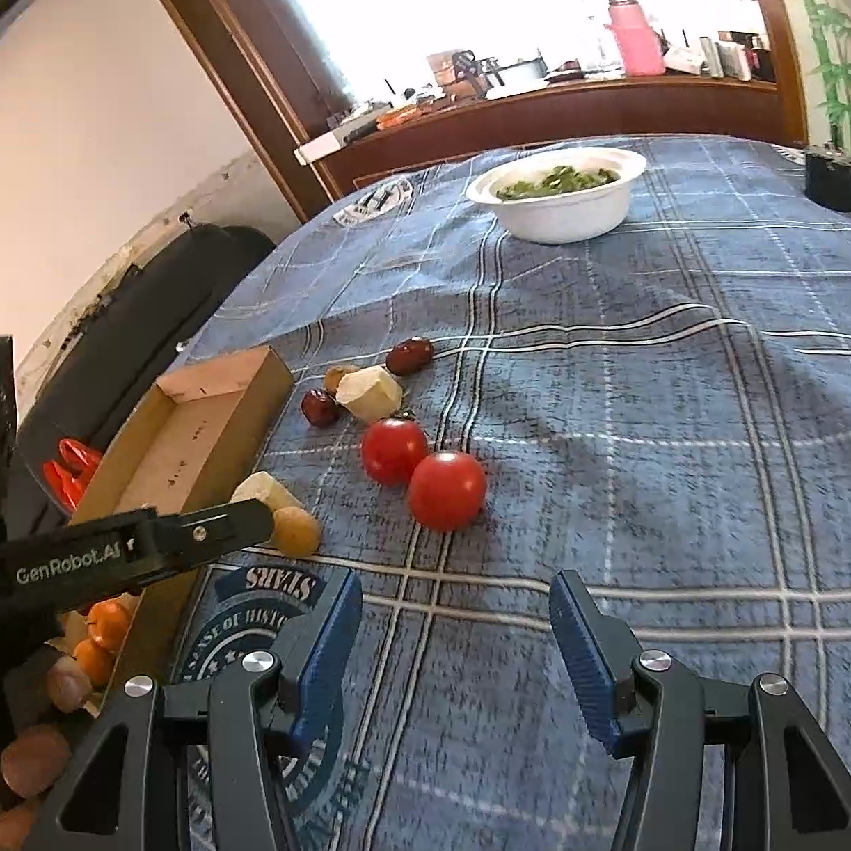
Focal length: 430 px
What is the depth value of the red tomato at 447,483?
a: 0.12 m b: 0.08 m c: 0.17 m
c
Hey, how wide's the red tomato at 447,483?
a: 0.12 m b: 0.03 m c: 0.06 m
b
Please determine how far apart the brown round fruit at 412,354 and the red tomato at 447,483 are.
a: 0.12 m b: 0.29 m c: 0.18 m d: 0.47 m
a
